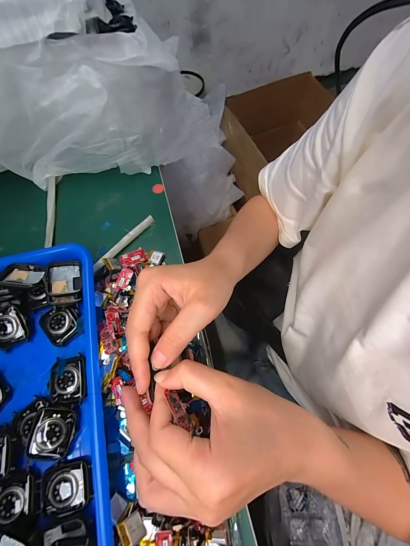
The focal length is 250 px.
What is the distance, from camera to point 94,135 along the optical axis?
1.059ft

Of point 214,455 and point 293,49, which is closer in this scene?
point 214,455

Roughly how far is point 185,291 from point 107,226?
0.21 metres

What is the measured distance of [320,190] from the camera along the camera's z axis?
24.9 centimetres

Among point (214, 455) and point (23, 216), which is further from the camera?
point (23, 216)

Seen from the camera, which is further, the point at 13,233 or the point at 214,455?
the point at 13,233

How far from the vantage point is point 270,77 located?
1195mm

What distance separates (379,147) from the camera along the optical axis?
7.37 inches

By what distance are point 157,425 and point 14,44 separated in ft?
1.22

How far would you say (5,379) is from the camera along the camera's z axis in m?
0.26

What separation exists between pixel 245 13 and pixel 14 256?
116.0cm

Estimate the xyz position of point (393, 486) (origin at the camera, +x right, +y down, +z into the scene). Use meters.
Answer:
(0.167, 0.190, 0.221)

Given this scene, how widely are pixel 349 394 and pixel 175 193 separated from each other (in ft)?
2.08

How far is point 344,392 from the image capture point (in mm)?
232

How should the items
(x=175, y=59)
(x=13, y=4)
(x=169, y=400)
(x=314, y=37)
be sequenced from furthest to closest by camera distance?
(x=314, y=37), (x=175, y=59), (x=13, y=4), (x=169, y=400)

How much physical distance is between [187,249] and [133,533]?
0.65 m

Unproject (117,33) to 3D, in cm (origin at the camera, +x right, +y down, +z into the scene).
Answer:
(-10.2, -27.8, 28.9)

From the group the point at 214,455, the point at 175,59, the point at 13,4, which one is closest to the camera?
the point at 214,455

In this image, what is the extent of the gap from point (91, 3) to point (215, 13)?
2.807 ft

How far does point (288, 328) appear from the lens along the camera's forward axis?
34.1 cm

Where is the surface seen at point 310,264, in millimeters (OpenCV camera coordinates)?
(121, -9, 286)

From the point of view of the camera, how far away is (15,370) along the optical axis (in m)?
0.26

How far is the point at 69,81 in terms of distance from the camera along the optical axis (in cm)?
29.1
